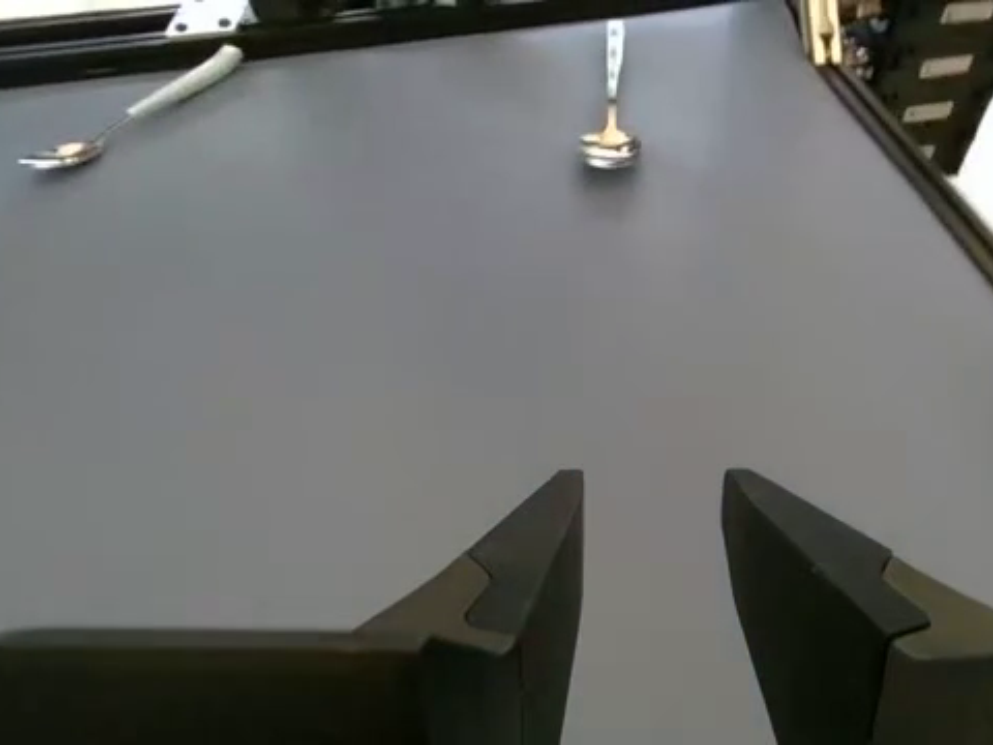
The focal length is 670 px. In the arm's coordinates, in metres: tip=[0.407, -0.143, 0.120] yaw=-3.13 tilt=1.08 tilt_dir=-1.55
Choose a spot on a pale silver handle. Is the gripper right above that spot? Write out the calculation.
Pale silver handle: at (617, 48)
Going straight down, the gripper lands at: (633, 713)
Offset right in the image ≈ 0.005 m (measured in the arm's xy plane; from this camera angle, the point appears left of the landing spot)
Offset up in the image ≈ 0.421 m
Image right, in the arm's axes = (cos(yaw), sin(yaw)) = (cos(-3.13), sin(-3.13)) = (-1.000, -0.012)
Image up, in the arm's axes = (-sin(yaw), cos(yaw)) = (0.012, -1.000)
Move = offset right * image right + offset up * image up = 0.005 * (-1.000, -0.012) + 0.421 * (0.012, -1.000) = (0.000, -0.421) m
Target = tip + move = (0.407, -0.143) + (0.000, -0.421) = (0.407, -0.564) m
Distance to move = sqrt(0.000^2 + (-0.421)^2) = 0.421 m
Lined up (within 0.02 m)? 0.421 >= 0.02, so no
